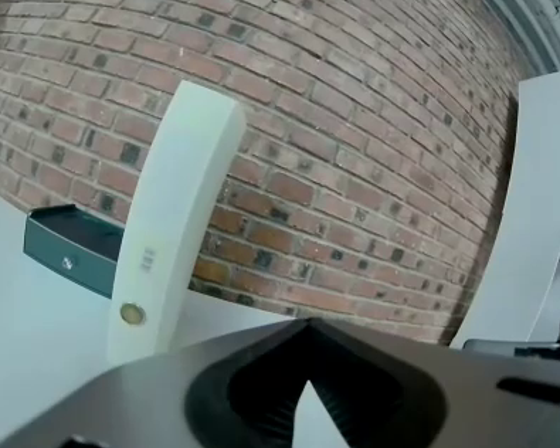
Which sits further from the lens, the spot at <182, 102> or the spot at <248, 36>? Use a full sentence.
Comparing the spot at <182, 102> and the spot at <248, 36>, the more distant object is the spot at <248, 36>.

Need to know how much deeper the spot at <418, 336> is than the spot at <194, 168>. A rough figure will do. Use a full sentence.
The extra depth of the spot at <418, 336> over the spot at <194, 168> is 46 cm.

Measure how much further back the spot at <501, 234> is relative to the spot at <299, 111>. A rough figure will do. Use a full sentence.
The spot at <501, 234> is farther from the camera than the spot at <299, 111> by 10 cm.

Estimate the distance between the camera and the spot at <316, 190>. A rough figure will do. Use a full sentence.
Measured from the camera, the spot at <316, 190> is 49 cm away.

